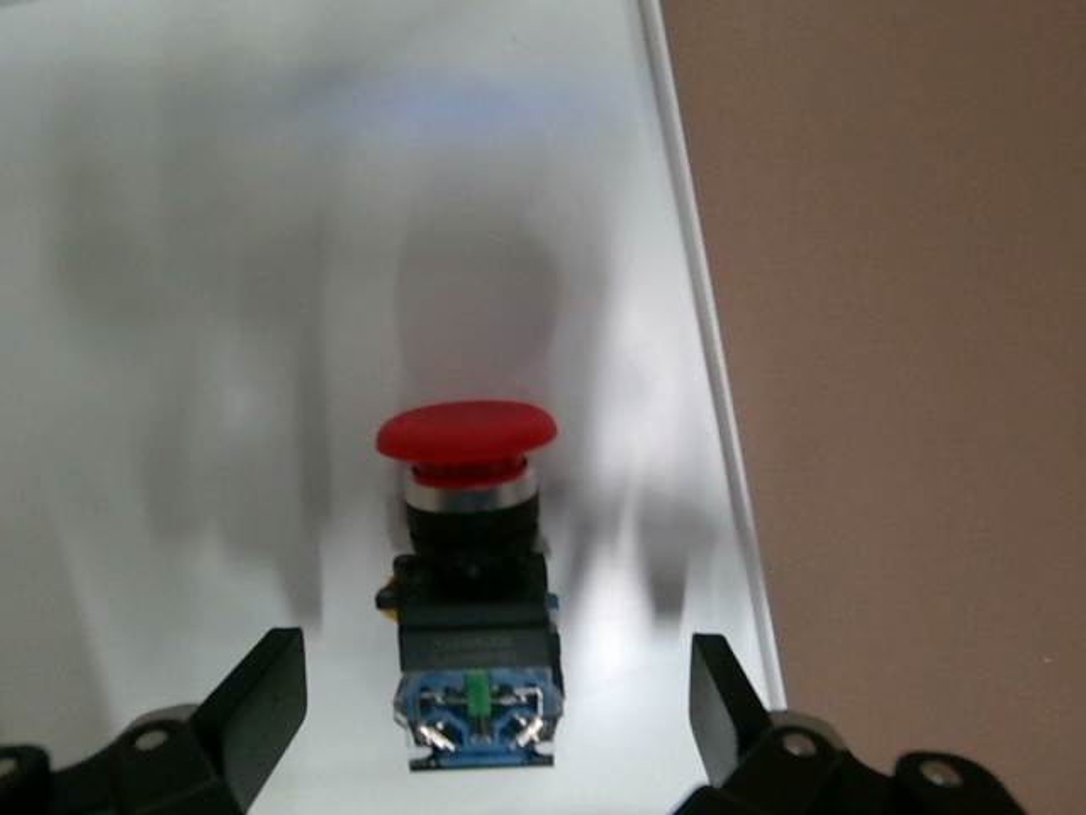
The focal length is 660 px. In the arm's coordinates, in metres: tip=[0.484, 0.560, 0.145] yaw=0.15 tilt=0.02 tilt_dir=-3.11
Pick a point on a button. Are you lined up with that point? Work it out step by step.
Button: pixel (467, 588)
Spot straight below the gripper: (504, 649)
Error right in the picture ≈ -0.006 m
Error up in the picture ≈ 0.023 m
Picture right, in the arm's axes = (cos(yaw), sin(yaw)) = (cos(0.15), sin(0.15)) = (0.989, 0.149)
Picture up, in the arm's axes = (-sin(yaw), cos(yaw)) = (-0.149, 0.989)
Move = error right * picture right + error up * picture up = -0.006 * (0.989, 0.149) + 0.023 * (-0.149, 0.989) = (-0.009, 0.022) m
Goal = tip + move = (0.484, 0.560) + (-0.009, 0.022) = (0.475, 0.582) m
Distance to move = sqrt((-0.009)^2 + 0.022^2) = 0.024 m
Lined up (within 0.02 m)? 0.024 >= 0.02, so no
